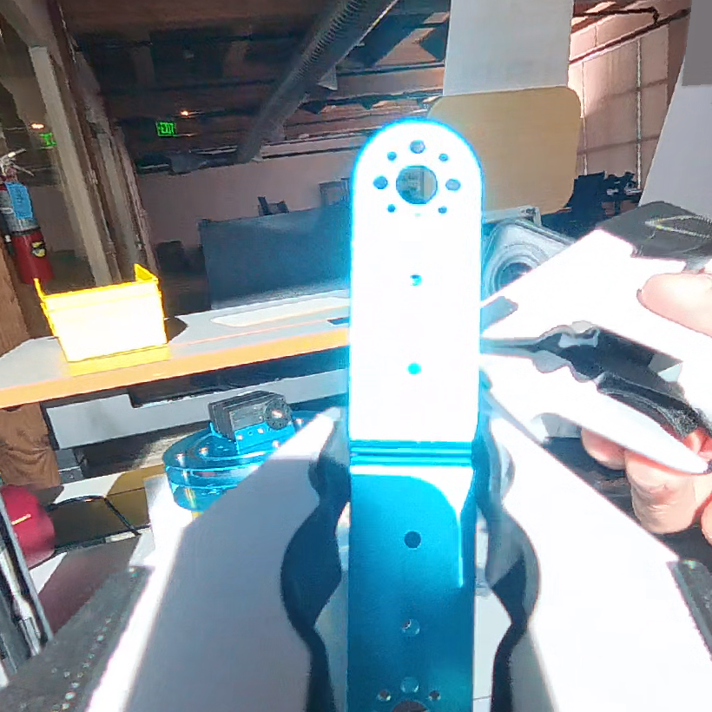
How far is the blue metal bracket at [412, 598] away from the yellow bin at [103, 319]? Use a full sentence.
A string stretched from the blue metal bracket at [412, 598] to the yellow bin at [103, 319] would measure 55.0 in.
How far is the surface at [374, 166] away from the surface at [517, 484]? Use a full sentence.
A string stretched from the surface at [374, 166] to the surface at [517, 484] would measure 2.6 in.
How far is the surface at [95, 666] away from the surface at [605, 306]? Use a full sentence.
A string stretched from the surface at [95, 666] to the surface at [605, 306] would measure 5.9 in.
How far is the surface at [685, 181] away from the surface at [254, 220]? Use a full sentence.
A string stretched from the surface at [685, 181] to the surface at [254, 220] would measure 70.3 in.
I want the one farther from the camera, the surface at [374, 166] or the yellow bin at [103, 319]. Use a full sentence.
Of the surface at [374, 166] and the yellow bin at [103, 319], the camera is farther from the yellow bin at [103, 319].
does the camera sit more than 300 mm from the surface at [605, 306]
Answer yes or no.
no
